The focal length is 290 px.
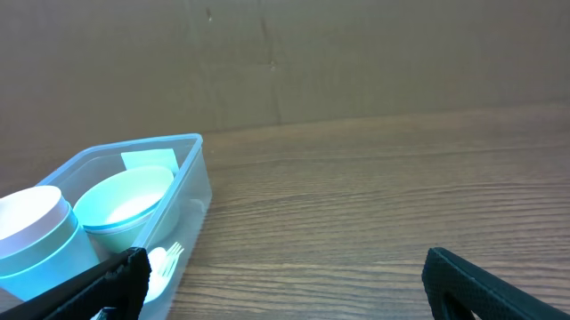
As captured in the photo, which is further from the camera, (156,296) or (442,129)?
(442,129)

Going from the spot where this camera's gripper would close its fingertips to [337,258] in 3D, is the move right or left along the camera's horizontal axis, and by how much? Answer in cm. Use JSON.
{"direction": "right", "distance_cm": 5.9}

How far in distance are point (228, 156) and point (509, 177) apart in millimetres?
436

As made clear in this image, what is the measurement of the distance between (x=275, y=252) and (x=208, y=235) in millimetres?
96

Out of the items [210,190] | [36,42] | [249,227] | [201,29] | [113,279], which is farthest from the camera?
[36,42]

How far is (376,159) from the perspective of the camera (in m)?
0.463

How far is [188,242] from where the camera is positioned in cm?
33.3

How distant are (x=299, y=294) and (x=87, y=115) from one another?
66.8 cm

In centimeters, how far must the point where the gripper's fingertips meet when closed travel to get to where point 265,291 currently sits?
21.7

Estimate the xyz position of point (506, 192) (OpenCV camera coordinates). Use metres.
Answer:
(0.278, 0.042, 0.355)

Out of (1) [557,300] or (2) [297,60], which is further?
(2) [297,60]

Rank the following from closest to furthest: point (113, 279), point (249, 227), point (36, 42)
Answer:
point (113, 279)
point (249, 227)
point (36, 42)

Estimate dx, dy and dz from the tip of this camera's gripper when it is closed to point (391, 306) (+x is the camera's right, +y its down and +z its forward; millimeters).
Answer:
(97, 97, 161)

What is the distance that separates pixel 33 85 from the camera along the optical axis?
0.655 meters

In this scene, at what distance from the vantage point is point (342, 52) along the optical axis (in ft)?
1.785

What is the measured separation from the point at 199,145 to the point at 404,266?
0.276m

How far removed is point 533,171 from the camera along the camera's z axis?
38.0 cm

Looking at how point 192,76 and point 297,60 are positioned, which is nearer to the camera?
point 297,60

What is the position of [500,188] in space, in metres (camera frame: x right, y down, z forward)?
(0.275, 0.038, 0.361)

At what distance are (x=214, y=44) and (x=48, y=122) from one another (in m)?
0.484

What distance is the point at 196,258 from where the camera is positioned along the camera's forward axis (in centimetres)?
33.9

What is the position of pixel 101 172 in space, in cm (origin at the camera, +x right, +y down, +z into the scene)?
(-26.5, 2.1, 42.2)

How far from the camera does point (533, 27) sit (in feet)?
1.601

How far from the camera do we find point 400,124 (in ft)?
1.821

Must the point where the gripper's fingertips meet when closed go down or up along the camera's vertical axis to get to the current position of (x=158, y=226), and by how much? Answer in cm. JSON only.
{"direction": "down", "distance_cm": 2.5}

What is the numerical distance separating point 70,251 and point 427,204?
390 mm

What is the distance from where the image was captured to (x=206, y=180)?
40.5cm
